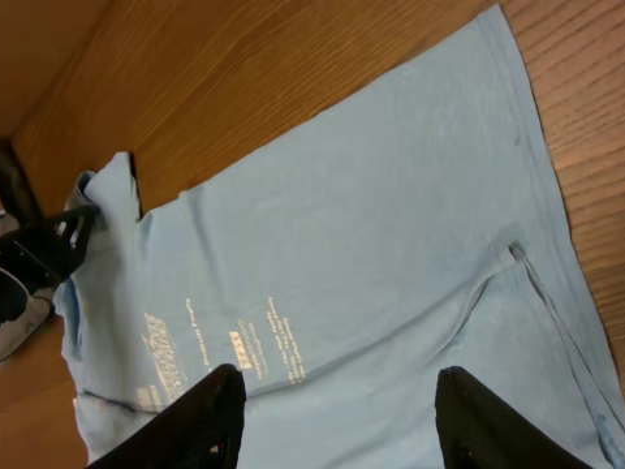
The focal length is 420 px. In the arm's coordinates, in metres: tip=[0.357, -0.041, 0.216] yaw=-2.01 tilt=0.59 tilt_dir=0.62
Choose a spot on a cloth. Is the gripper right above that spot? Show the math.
Cloth: pixel (358, 266)
Going straight down, the gripper lands at: (506, 242)
Gap right in the picture ≈ -0.113 m
Gap up in the picture ≈ -0.031 m
Picture right, in the arm's axes = (cos(yaw), sin(yaw)) = (cos(-2.01), sin(-2.01)) = (-0.425, -0.905)
Picture up, in the arm's axes = (-sin(yaw), cos(yaw)) = (0.905, -0.425)
Move = gap right × picture right + gap up × picture up = -0.113 × (-0.425, -0.905) + (-0.031) × (0.905, -0.425) = (0.020, 0.115) m
Goal = tip + move = (0.357, -0.041) + (0.020, 0.115) = (0.377, 0.074) m
Distance to move = √(0.020² + 0.115²) = 0.117 m
Lined up (within 0.02 m)? 0.117 ≥ 0.02, so no
